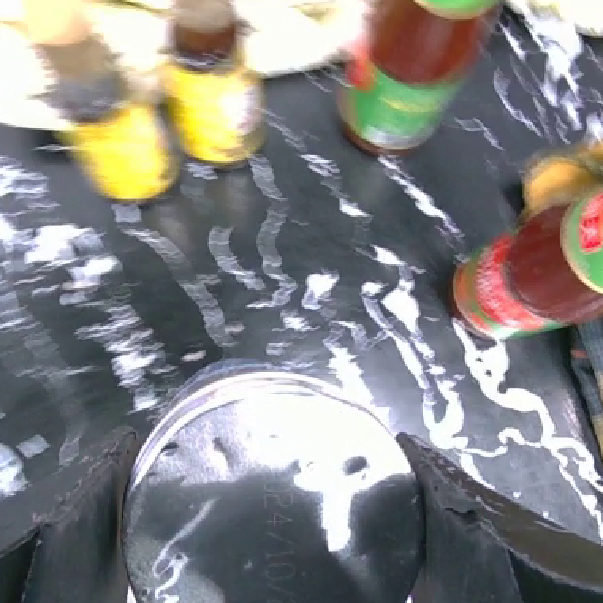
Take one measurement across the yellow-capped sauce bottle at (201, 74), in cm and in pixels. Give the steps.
True span: about 3.9 cm
Opposite edges: (166, 76), (254, 72)
Span in the image = sqrt((254 - 166)^2 + (76 - 72)^2) = 88 px
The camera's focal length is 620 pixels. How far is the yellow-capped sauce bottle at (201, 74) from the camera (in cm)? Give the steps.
Distance = focal length * true span / span in the image = 620 * 3.9 / 88 = 27.5 cm
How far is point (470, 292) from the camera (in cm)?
32.3
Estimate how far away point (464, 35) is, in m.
0.247
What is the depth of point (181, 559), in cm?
11.0
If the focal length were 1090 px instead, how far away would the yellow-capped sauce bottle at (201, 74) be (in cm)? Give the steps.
Distance = focal length * true span / span in the image = 1090 * 3.9 / 88 = 48.3 cm
